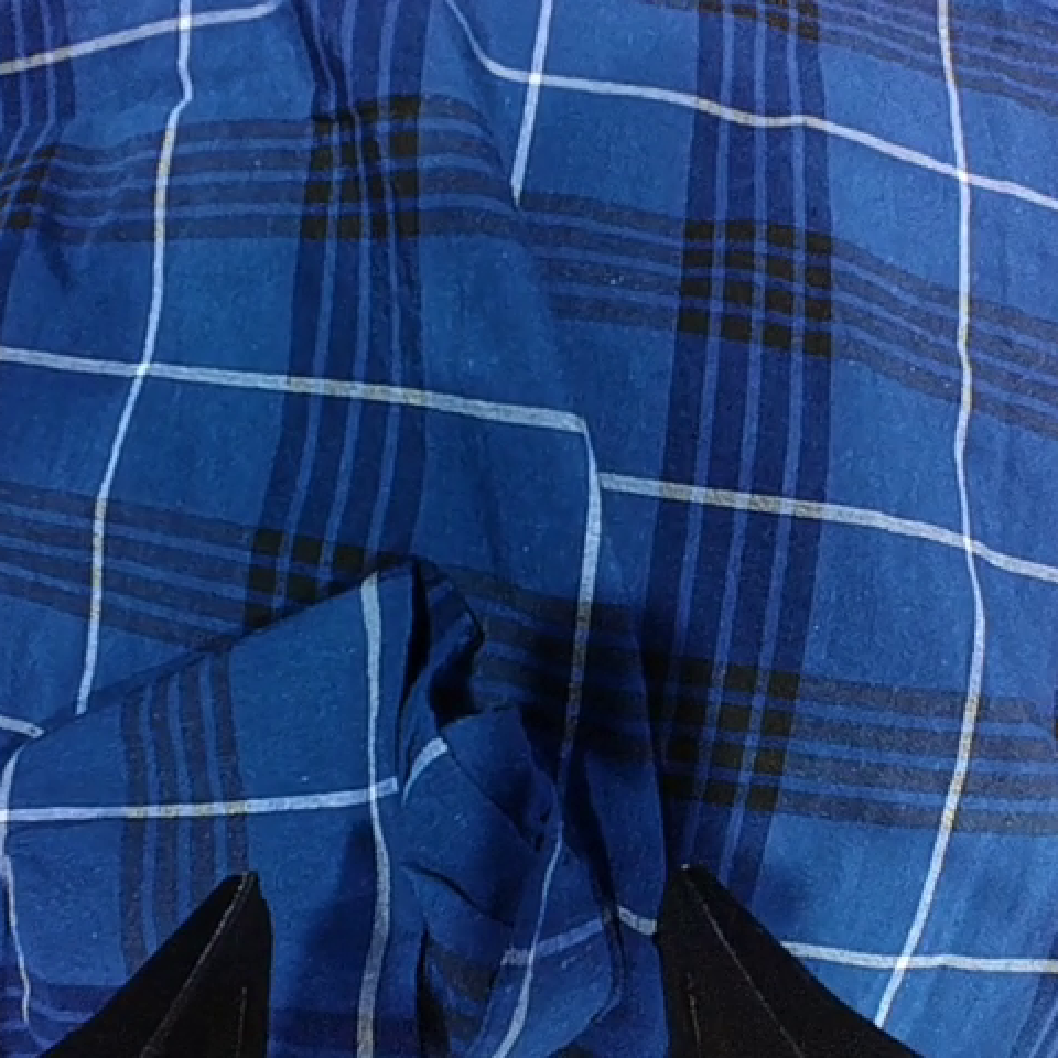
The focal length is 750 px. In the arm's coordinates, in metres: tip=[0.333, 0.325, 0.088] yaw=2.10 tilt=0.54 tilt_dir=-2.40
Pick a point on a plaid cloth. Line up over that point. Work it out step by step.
Plaid cloth: pixel (455, 468)
Going straight down, the gripper lands at: (492, 821)
Gap right in the image ≈ -0.008 m
Gap up in the image ≈ 0.073 m
Image right, in the arm's axes = (cos(yaw), sin(yaw)) = (cos(2.10), sin(2.10)) = (-0.505, 0.863)
Image up, in the arm's axes = (-sin(yaw), cos(yaw)) = (-0.863, -0.505)
Move = gap right · image right + gap up · image up = -0.008 · (-0.505, 0.863) + 0.073 · (-0.863, -0.505) = (-0.059, -0.044) m
Goal = tip + move = (0.333, 0.325) + (-0.059, -0.044) = (0.274, 0.281) m
Distance to move = √((-0.059)² + (-0.044)²) = 0.074 m
Lined up already (within 0.02 m)? 0.074 ≥ 0.02, so no
